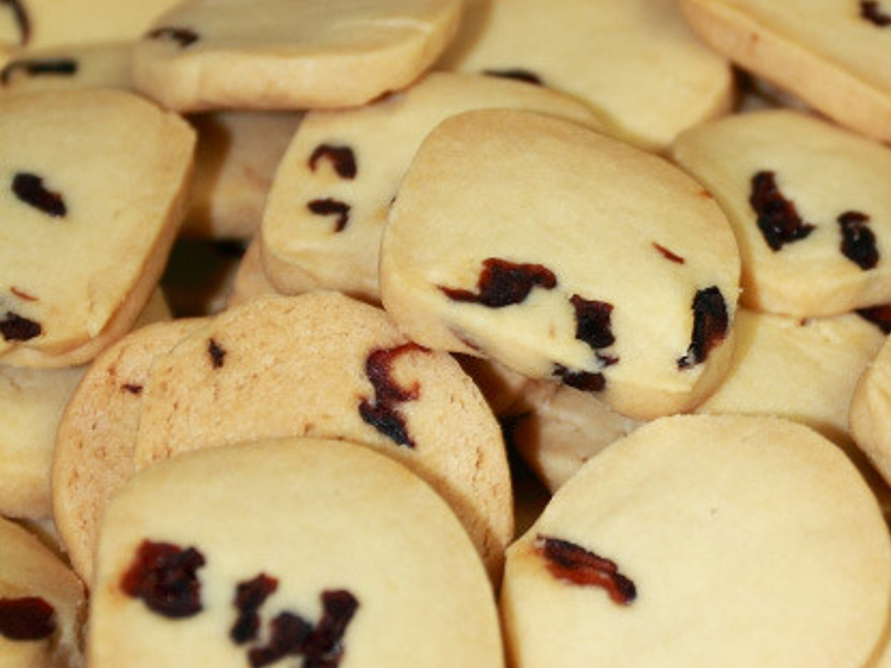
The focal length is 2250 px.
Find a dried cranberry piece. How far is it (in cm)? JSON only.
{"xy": [503, 284], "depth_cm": 28.5}
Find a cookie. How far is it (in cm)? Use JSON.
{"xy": [293, 621], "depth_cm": 25.9}
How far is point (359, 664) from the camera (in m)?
0.257
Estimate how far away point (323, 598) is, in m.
0.262
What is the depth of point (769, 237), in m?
0.310
